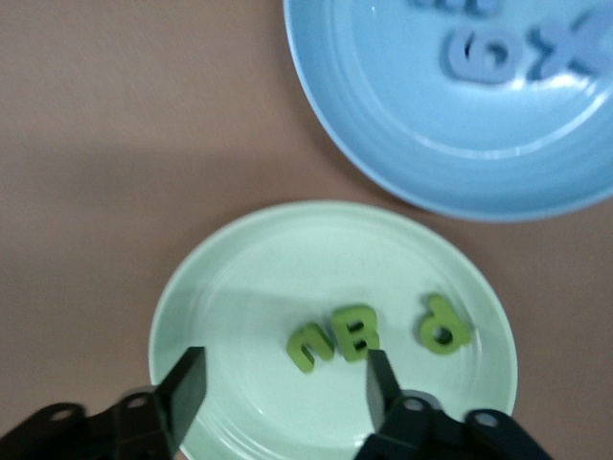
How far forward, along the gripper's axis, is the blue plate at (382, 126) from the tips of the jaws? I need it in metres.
It's 0.026 m.
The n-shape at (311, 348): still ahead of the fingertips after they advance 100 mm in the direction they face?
No
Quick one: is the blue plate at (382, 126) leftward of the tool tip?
No
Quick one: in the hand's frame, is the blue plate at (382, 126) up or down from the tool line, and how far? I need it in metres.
Shift 0.113 m up.
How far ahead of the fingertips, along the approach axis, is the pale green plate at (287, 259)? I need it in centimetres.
Estimated 4.7 cm.
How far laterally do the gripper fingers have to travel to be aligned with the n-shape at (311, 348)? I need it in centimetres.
1.2 cm to the right or so.
